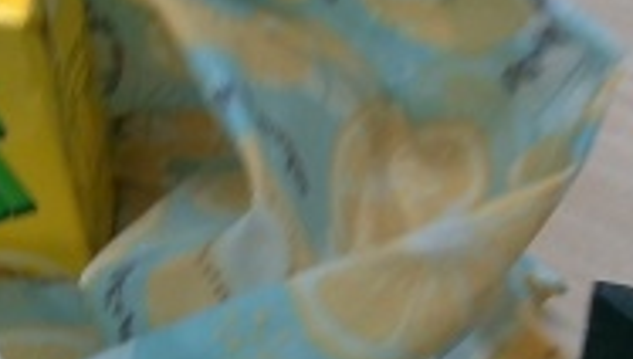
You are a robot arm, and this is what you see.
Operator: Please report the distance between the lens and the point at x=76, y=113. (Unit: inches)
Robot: The point at x=76, y=113 sits about 6.0 in away.
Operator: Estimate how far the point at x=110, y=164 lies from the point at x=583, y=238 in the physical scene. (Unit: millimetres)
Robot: Around 144 mm, point to point.
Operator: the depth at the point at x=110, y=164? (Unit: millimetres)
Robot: Somewhere near 198 mm.
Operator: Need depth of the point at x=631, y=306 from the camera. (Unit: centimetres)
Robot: It's roughly 9.1 cm from the lens.
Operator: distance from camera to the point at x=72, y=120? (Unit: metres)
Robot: It's 0.150 m away.
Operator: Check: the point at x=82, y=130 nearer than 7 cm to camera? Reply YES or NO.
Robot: NO
